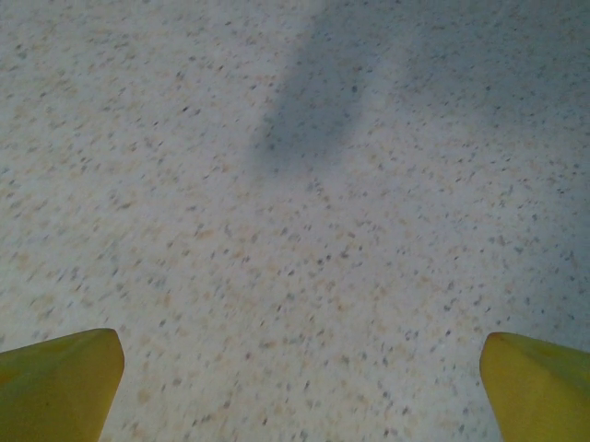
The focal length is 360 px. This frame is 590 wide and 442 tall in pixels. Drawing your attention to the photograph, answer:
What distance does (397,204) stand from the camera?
0.187m

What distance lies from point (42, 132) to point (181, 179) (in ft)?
0.243

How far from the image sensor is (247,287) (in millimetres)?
157

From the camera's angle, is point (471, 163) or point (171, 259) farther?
point (471, 163)

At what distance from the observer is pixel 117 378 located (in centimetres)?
9.3

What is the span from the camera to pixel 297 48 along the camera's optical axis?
23.0 cm

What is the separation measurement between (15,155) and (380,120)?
191 mm

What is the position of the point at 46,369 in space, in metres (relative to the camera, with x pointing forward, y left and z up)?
(0.070, 0.049, -0.029)

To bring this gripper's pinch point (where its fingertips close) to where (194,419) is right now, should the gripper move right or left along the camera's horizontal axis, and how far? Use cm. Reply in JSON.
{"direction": "left", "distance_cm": 3.9}

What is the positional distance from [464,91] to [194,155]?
0.585ft

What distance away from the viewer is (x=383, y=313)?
0.161 meters

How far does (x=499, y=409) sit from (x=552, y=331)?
0.110 m

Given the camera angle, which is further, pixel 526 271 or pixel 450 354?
pixel 526 271

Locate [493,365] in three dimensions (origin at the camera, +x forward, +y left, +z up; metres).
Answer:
(0.088, -0.049, -0.036)

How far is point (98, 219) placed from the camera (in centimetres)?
16.1

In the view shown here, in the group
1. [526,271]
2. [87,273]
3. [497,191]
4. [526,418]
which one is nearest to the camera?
[526,418]

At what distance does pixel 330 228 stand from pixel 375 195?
0.033 m

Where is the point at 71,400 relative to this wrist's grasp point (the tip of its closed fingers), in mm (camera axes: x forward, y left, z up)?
(-18, 49, -4)

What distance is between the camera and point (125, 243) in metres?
0.158

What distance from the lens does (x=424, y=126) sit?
21.5 centimetres

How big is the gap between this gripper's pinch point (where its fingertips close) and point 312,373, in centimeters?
5.9

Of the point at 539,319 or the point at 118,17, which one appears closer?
the point at 539,319

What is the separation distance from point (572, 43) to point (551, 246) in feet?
0.628

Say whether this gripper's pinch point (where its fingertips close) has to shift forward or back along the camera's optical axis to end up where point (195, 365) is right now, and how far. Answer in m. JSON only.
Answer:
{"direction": "forward", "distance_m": 0.048}

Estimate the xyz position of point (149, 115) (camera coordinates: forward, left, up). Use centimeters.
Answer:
(19.1, 7.8, 5.6)

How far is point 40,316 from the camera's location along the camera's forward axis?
0.140m

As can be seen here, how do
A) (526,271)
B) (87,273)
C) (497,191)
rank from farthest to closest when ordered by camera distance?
(497,191) > (526,271) > (87,273)
